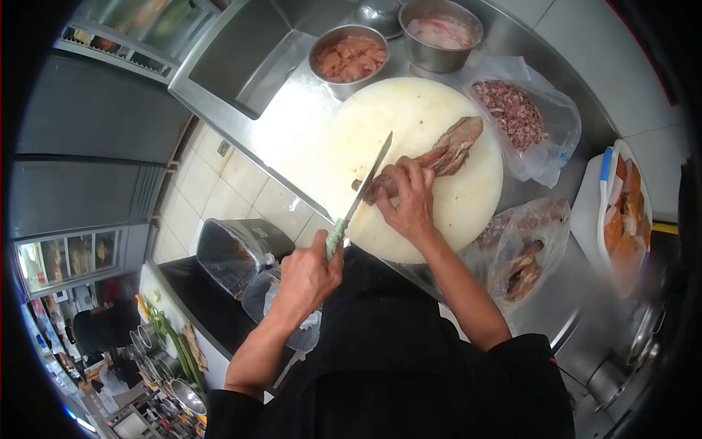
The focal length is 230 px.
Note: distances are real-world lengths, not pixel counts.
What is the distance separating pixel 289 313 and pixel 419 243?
230 millimetres

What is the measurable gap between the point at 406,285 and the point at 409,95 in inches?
16.19

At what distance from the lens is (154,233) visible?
54.20 inches

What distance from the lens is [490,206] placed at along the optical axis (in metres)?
0.375

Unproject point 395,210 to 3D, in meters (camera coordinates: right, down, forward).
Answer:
(0.072, -0.007, 0.370)

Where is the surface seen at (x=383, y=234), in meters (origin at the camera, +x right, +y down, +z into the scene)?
(0.059, 0.037, 0.422)

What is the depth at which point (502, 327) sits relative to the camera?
0.866 feet

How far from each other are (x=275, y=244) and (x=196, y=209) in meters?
0.860

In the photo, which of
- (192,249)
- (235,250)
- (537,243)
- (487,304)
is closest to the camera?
(487,304)

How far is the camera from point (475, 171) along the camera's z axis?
0.384 m

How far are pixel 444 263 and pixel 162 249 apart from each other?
2150 millimetres

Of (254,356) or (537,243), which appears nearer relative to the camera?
(254,356)

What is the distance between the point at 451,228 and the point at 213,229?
1.111 meters

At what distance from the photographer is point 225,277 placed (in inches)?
38.22

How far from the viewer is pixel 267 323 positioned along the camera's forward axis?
0.921 feet

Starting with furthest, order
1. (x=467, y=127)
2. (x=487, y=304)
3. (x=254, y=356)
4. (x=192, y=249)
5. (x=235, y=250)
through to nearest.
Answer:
(x=192, y=249)
(x=235, y=250)
(x=467, y=127)
(x=487, y=304)
(x=254, y=356)

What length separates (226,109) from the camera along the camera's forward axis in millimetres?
546

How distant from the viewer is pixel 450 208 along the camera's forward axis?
0.397m

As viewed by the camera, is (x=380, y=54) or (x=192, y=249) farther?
(x=192, y=249)

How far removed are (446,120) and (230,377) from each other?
0.605 meters

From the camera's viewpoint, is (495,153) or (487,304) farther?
(495,153)

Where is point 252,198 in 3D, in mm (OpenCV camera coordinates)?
(-658, -106, 1379)

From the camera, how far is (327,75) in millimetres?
427
